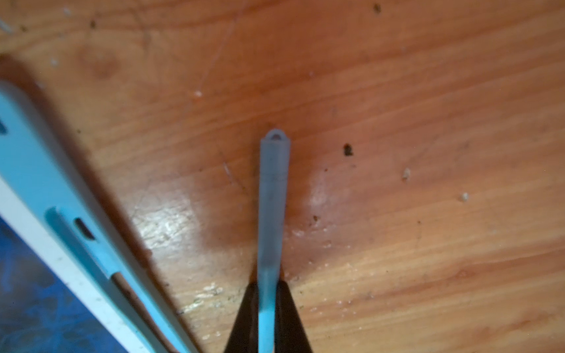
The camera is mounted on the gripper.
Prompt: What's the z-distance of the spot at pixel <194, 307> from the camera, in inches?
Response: 3.7

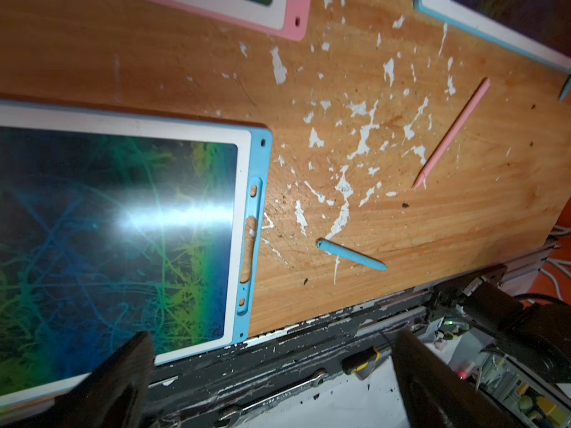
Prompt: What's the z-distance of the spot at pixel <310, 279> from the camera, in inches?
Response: 9.8

